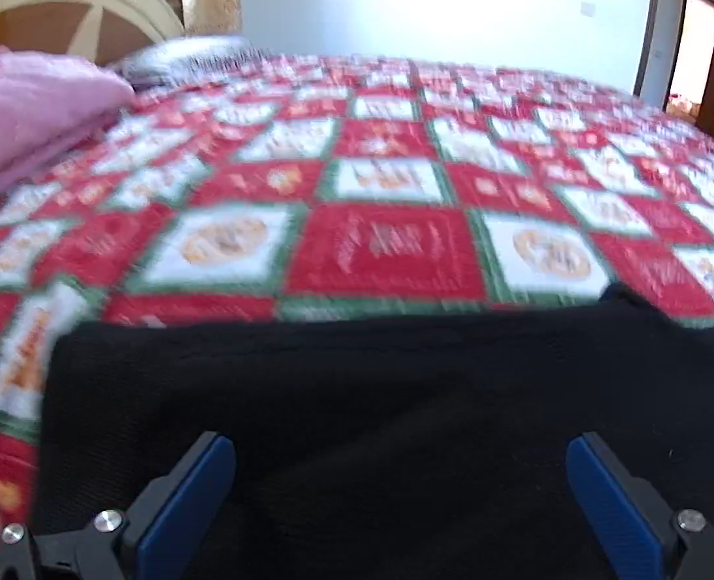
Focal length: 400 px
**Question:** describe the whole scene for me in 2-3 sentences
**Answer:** The camera looks across a bed covered in a red, white and green checked fabric, with a black fabric item lying at the near edge. Soft pink bedding is on the left, and a pale wall and a doorway are in the background. Two gripper fingers with blue pads show at the bottom of the frame.

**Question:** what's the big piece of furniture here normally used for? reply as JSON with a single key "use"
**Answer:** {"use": "sleeping or resting on"}

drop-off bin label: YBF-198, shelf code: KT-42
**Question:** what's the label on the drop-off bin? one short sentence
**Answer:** The drop-off bin label is YBF-198.

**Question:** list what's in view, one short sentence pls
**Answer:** A bed with a patterned cover, a black fabric item, something soft and pink, a whitish patterned item near the headboard, and two gripper fingers.

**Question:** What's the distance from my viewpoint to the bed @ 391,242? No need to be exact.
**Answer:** approx. 9 inches

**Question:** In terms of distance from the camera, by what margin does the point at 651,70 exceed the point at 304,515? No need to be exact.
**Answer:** approx. 109 inches

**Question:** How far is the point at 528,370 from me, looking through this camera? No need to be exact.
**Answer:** approx. 5 inches

